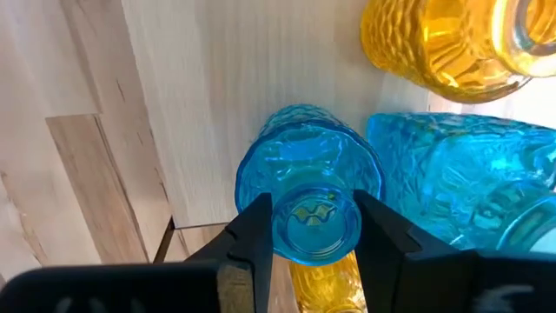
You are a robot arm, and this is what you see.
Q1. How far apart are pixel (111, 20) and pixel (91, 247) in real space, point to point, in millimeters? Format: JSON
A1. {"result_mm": 203}

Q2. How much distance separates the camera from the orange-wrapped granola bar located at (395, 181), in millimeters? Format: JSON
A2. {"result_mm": null}

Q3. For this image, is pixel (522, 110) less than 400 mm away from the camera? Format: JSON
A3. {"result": true}

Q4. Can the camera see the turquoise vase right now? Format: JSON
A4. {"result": true}

